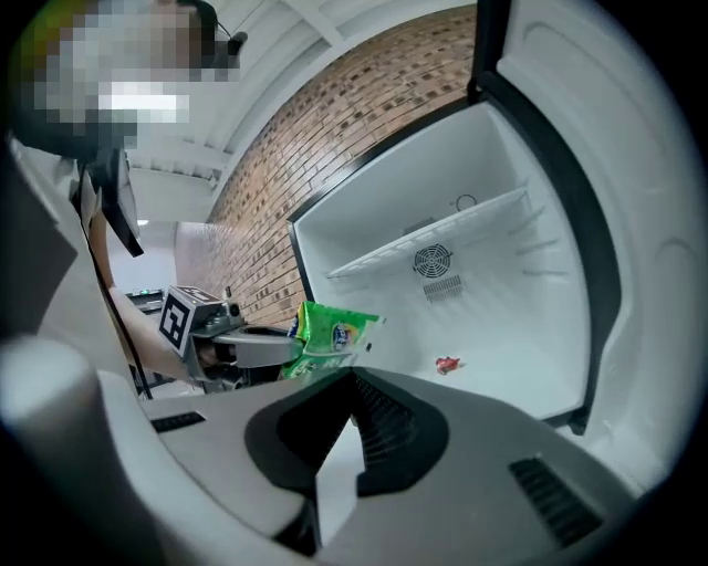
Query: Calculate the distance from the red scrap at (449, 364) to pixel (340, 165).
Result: 780 mm
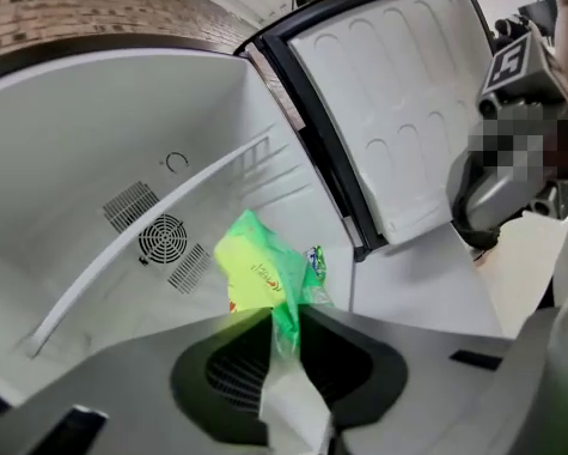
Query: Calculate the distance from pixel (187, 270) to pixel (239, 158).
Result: 220 mm
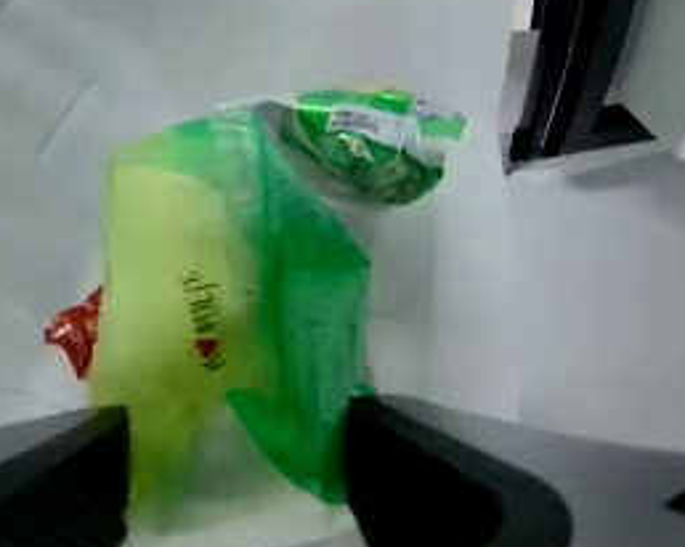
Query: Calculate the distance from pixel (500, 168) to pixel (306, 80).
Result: 108 mm
